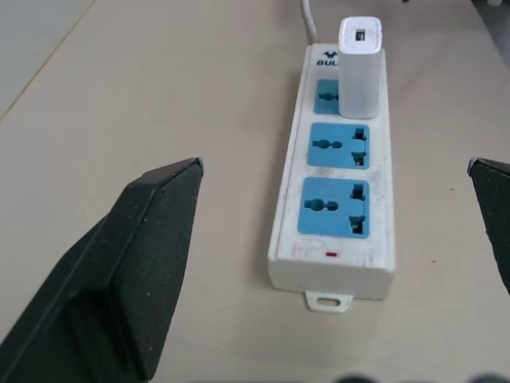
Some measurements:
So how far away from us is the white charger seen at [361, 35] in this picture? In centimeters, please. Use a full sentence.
The white charger seen at [361, 35] is at a depth of 22.7 cm.
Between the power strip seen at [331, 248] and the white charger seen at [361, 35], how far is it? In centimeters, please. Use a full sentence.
The estimated distance from the power strip seen at [331, 248] to the white charger seen at [361, 35] is 11.8 cm.
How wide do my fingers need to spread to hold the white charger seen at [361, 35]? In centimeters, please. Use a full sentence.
The true width of the white charger seen at [361, 35] is 2.3 cm.
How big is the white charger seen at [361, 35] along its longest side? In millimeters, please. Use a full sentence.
The real-world length of the white charger seen at [361, 35] comes to approximately 58 mm.
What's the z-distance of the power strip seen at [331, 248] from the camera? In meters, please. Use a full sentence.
The camera is separated from the power strip seen at [331, 248] by 0.185 m.
